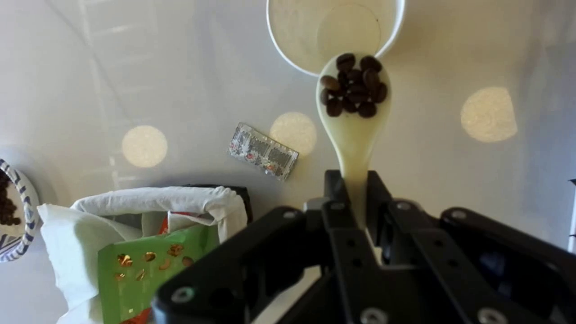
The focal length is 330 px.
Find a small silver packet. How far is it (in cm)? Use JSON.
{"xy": [263, 151], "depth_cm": 35.5}
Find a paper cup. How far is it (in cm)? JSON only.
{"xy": [297, 33], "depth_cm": 26.7}
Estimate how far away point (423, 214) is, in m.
0.12
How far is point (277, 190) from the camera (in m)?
0.36
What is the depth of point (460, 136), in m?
0.31
